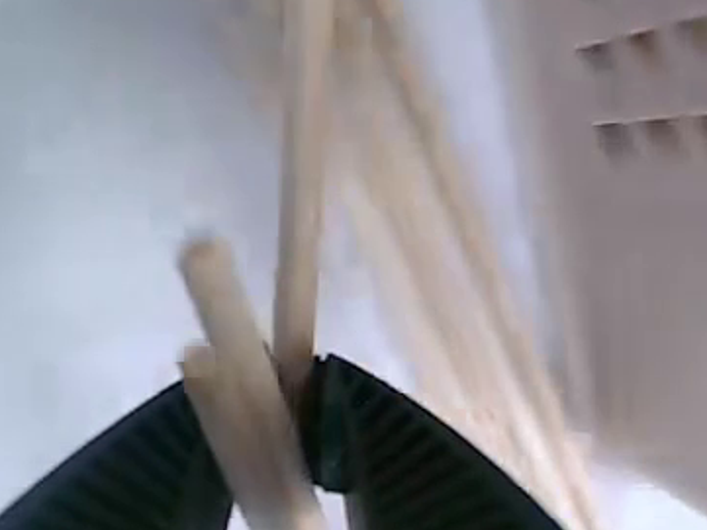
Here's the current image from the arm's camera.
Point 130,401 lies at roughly 18.5 cm from the camera.
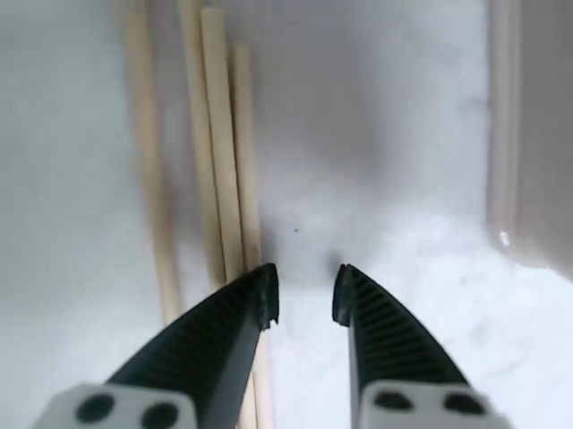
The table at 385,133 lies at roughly 12.7 cm from the camera.
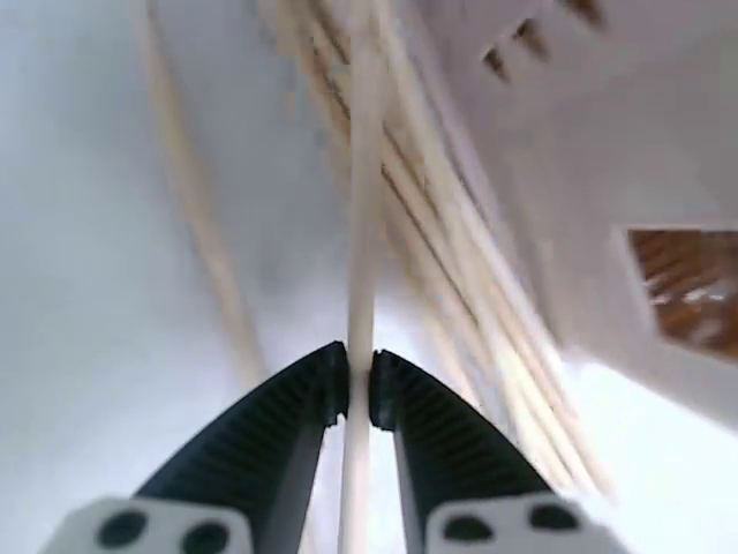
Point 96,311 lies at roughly 13.1 cm from the camera.
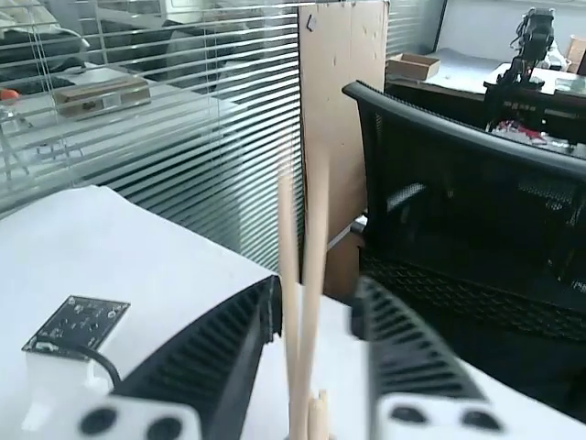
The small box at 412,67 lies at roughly 146.9 cm from the camera.
